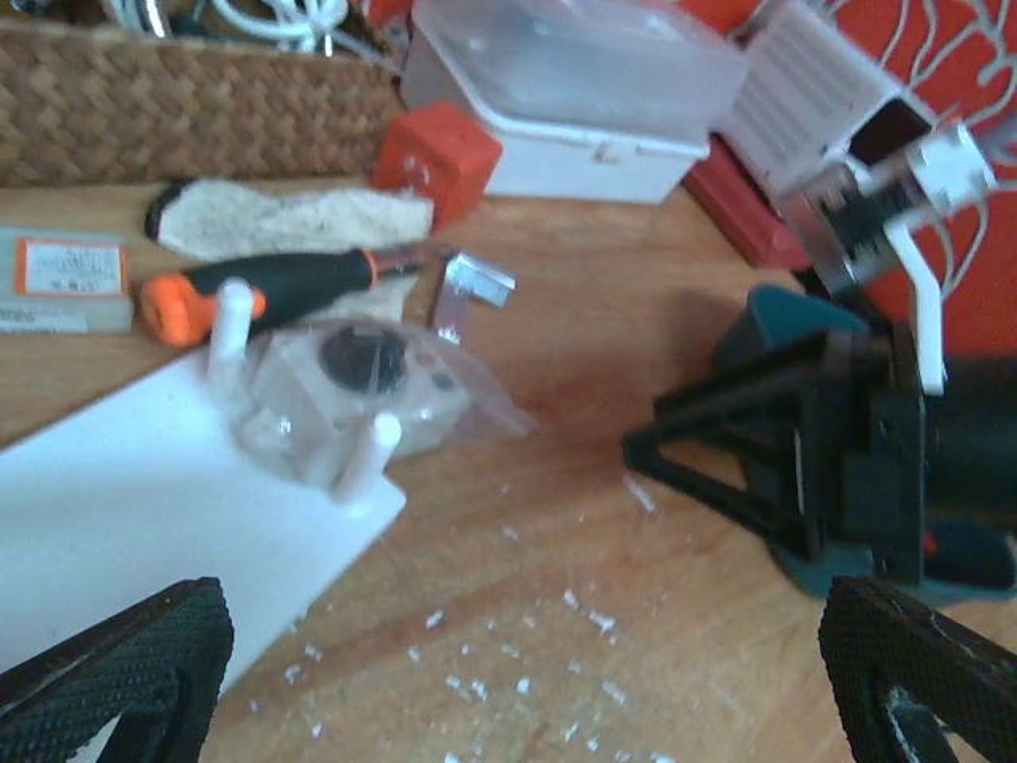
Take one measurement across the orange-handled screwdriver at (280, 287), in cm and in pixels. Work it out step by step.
Actual span ≈ 15.8 cm
Opposite edges: (145, 316), (425, 257)
Span in pixels = √((425 − 145)² + (316 − 257)²) = 286 px
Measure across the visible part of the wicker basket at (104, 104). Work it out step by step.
Actual span ≈ 7.5 cm
Opposite edges: (200, 40), (200, 175)
Span in pixels = 175 − 40 = 135 px
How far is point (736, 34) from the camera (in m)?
0.72
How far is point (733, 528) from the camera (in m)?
0.39
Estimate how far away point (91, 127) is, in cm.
30.2
